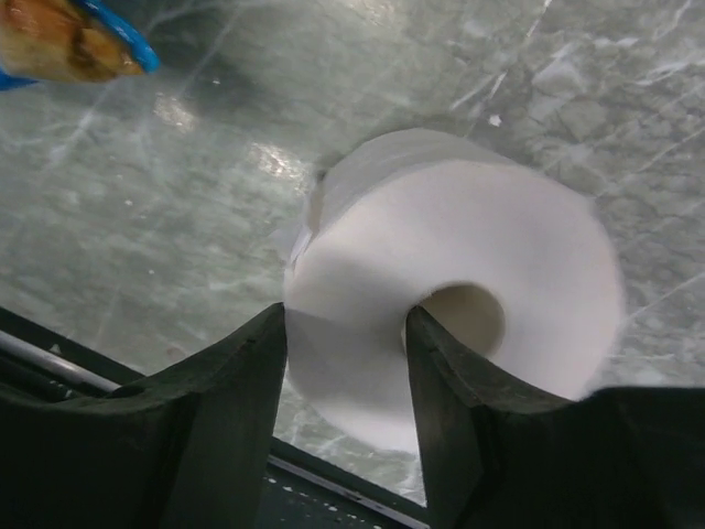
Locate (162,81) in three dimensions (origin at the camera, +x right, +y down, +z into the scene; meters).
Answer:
(-0.103, -0.094, 0.223)

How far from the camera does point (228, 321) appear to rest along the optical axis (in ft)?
0.909

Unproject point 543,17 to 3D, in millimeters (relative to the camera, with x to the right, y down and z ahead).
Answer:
(83, -112, 196)

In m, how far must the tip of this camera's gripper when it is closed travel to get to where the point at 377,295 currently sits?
0.017

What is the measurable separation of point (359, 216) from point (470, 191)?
0.111ft

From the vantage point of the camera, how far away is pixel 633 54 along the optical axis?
198mm

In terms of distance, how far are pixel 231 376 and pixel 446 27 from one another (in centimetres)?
18.7

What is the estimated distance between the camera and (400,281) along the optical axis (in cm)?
13.7

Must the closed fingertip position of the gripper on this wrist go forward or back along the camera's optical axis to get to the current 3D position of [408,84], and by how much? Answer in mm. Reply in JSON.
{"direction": "forward", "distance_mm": 63}

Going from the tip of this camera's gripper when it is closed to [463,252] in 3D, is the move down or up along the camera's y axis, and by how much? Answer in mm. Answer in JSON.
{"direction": "up", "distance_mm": 21}

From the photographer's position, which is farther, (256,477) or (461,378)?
(256,477)

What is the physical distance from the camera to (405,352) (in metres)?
0.145

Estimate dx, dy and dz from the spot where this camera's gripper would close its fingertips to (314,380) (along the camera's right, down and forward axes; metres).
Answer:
(-0.011, 0.022, 0.001)

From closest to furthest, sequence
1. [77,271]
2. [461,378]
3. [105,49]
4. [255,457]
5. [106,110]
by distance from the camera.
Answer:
[461,378] < [255,457] < [105,49] < [106,110] < [77,271]

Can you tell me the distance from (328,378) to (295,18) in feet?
0.552

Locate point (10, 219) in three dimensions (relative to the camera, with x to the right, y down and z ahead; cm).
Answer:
(-21.6, -2.6, 26.4)

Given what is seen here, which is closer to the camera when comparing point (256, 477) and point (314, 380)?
point (256, 477)

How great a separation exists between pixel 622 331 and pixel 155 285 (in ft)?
0.937

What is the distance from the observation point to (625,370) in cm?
26.3

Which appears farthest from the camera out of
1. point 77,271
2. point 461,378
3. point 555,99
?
point 77,271

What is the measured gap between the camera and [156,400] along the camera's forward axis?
2.68 inches

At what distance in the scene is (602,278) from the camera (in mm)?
139

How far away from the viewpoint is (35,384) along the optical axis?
31.1 centimetres

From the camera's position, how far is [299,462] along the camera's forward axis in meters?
0.323

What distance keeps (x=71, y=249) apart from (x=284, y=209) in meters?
0.142

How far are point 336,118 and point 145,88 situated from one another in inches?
4.01

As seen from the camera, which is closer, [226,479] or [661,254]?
[226,479]
